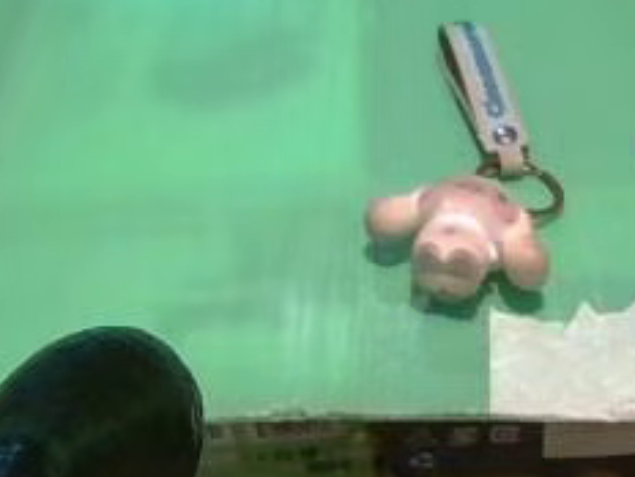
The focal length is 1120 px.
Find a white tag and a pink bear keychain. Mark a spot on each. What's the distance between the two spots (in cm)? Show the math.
White tag: at (472, 64), depth ≈ 37.5 cm
Pink bear keychain: at (466, 223), depth ≈ 30.3 cm
Offset in the image plane ≈ 5.8 cm
Depth offset = 37.5 − 30.3 = 7.2 cm
Total distance = √(offset in the image plane² + depth offset²) = √(5.8² + 7.2²) = 9.2 cm
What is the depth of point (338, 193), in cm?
34.7
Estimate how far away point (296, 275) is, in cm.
32.5
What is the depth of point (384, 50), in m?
0.396
